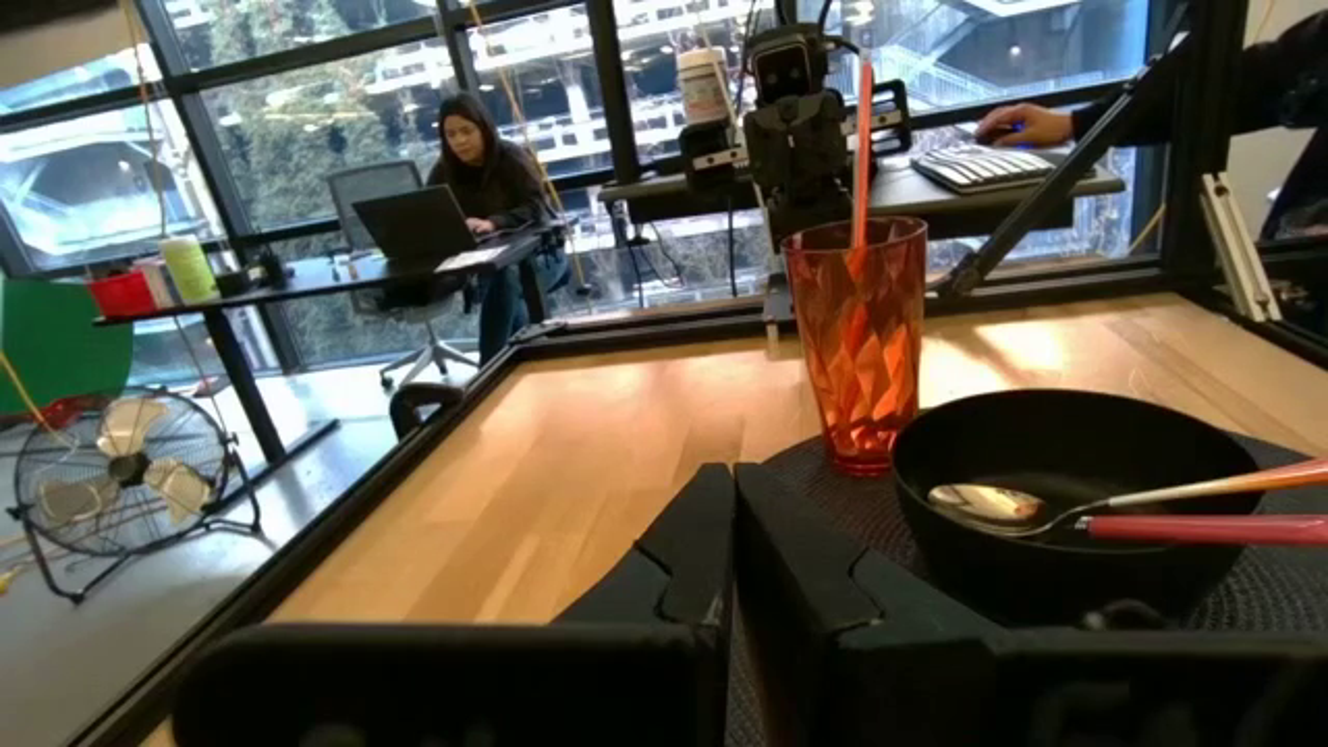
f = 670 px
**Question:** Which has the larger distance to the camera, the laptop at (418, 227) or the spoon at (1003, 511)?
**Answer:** the laptop

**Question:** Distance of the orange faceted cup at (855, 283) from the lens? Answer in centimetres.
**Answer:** 38.9 cm

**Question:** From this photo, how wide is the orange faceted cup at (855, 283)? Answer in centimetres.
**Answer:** 7.1 cm

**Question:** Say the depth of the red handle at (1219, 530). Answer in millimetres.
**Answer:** 238 mm

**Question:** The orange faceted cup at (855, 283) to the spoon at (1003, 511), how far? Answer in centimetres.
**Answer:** 14.7 cm

